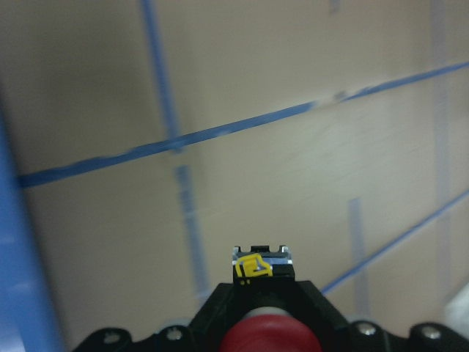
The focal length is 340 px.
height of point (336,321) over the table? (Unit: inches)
9 inches

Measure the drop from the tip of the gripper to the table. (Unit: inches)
7 inches

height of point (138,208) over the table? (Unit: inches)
0 inches

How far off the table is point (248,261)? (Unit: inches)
7 inches

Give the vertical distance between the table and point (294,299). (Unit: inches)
8 inches

